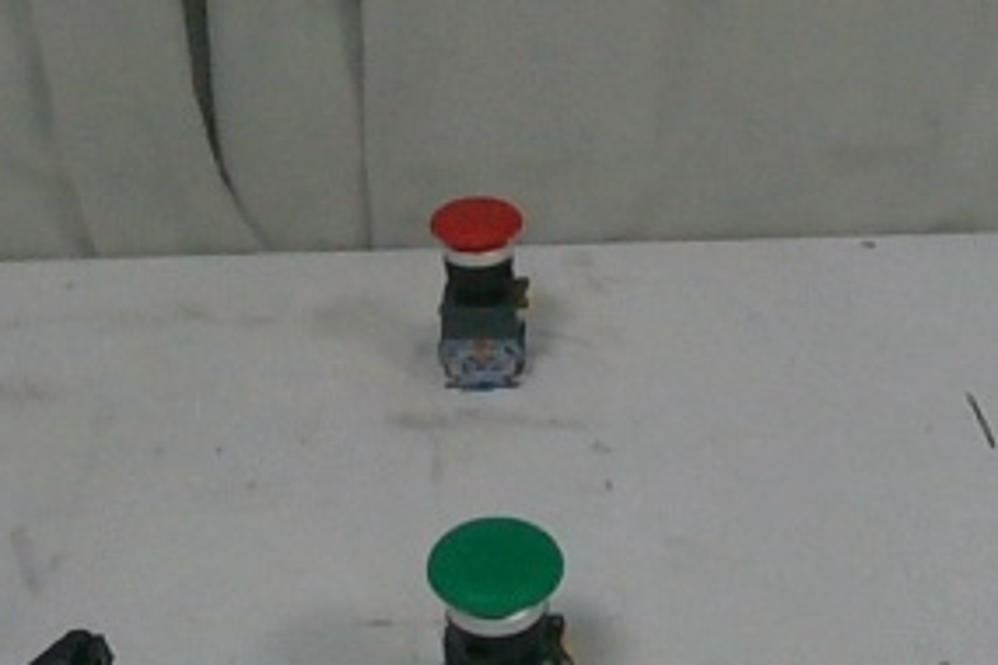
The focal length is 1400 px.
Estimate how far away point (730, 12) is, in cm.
62.8
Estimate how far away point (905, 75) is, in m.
0.648
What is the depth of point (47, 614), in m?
0.494
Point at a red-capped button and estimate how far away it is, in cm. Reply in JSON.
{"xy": [470, 222], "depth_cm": 57.5}
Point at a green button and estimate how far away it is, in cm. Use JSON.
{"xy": [495, 568], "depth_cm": 39.2}
